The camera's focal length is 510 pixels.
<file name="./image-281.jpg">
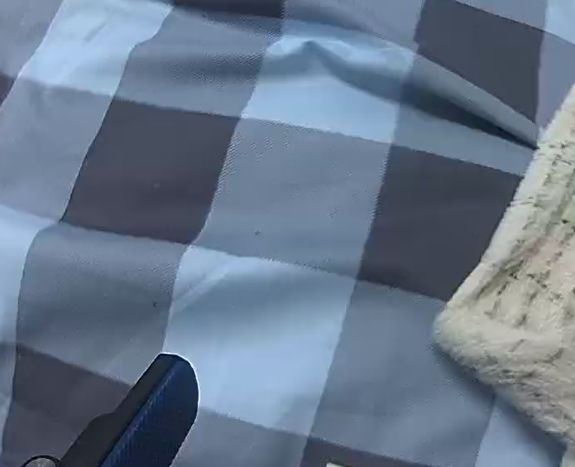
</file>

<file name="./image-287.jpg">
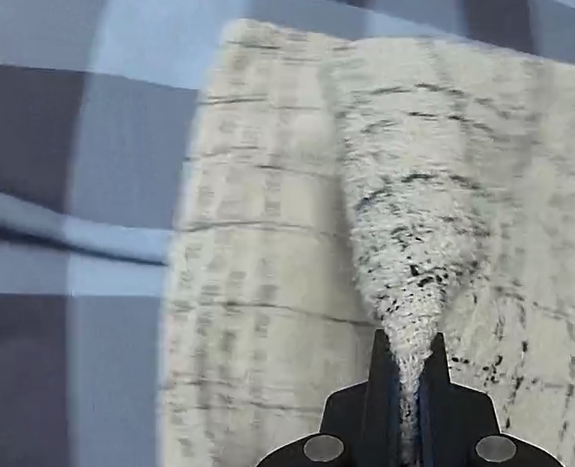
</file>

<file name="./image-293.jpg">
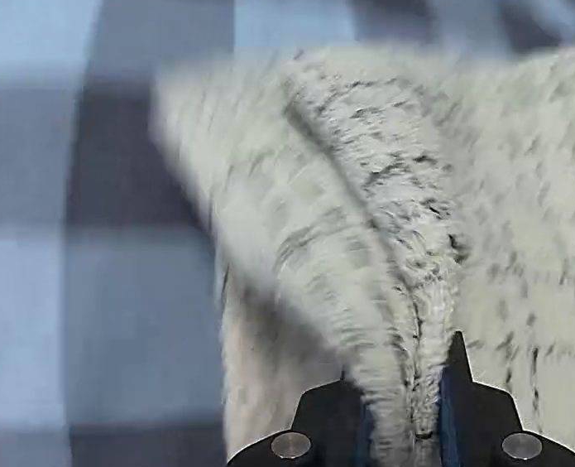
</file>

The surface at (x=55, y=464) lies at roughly 17.2cm from the camera.
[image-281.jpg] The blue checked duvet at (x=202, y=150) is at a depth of 25.3cm.
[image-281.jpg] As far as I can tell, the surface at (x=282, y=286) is 23.1cm from the camera.
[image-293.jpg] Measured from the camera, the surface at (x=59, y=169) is 21.2cm away.
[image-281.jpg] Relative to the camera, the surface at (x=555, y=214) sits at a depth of 21.9cm.
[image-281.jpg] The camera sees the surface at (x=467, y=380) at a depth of 21.5cm.
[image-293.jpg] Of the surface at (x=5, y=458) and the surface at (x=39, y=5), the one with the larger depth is the surface at (x=39, y=5).
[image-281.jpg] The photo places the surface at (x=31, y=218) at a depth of 24.7cm.
